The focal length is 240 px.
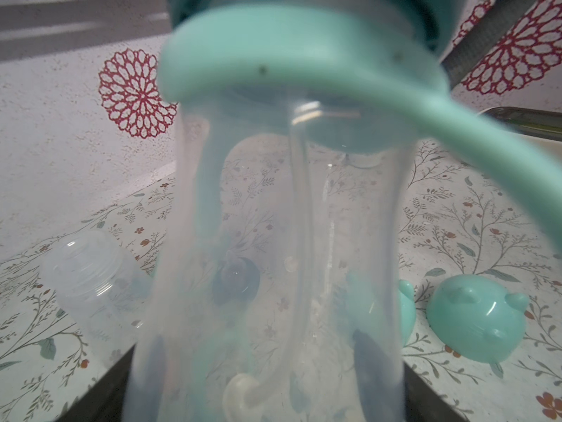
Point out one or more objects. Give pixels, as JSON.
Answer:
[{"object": "mint handle ring", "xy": [309, 61]}, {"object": "clear baby bottle", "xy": [273, 237]}]

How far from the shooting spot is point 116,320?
190mm

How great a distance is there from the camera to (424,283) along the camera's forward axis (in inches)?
11.41

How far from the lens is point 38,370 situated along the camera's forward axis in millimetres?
242

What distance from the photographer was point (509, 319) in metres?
0.215

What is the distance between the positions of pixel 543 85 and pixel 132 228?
0.812 meters

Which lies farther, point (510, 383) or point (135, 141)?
point (135, 141)

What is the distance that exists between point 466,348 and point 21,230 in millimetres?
690

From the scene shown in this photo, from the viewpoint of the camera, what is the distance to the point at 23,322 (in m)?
0.286

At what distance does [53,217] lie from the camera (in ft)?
1.451

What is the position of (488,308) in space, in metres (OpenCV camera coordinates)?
(0.183, 0.081, 0.224)

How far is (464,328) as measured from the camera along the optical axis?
0.756ft

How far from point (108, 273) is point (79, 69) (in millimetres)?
448

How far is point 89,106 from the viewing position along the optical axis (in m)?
0.439

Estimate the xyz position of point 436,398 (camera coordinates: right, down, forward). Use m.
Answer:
(0.041, 0.047, 0.067)

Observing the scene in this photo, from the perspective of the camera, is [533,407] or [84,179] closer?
[533,407]

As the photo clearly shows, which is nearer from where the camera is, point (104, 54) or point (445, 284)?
point (445, 284)

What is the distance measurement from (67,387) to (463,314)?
0.395 metres
